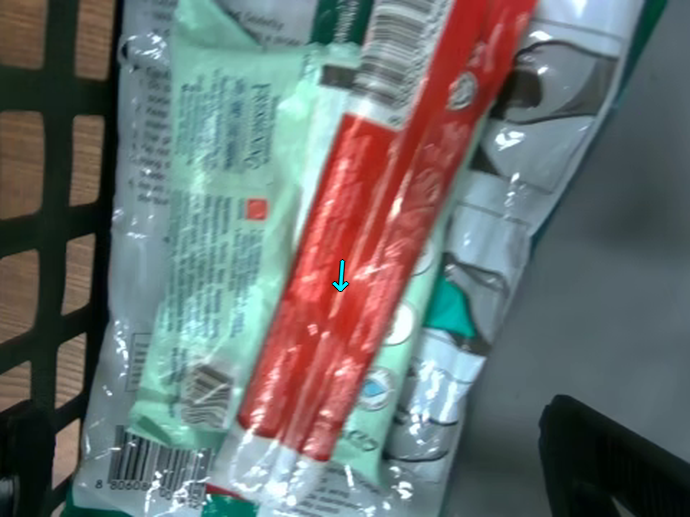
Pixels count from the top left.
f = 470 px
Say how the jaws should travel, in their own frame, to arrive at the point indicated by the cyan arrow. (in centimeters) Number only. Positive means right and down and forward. (+1.1, -1.5, +2.9)
